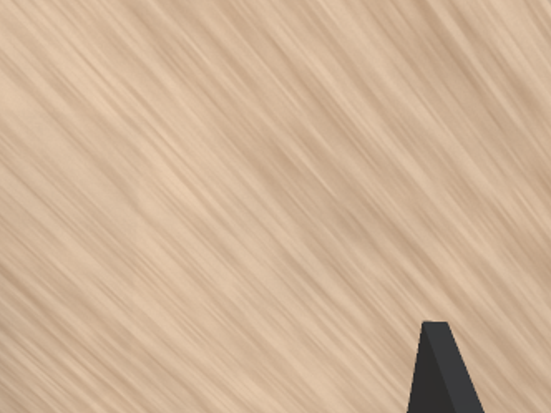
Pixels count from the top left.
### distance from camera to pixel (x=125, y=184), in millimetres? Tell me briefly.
The depth is 298 mm.

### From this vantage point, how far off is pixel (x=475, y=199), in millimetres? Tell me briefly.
315 mm or so.

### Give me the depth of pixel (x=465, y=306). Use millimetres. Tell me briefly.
It's roughly 334 mm from the lens.

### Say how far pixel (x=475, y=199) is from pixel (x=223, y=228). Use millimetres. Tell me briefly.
Close to 85 mm.

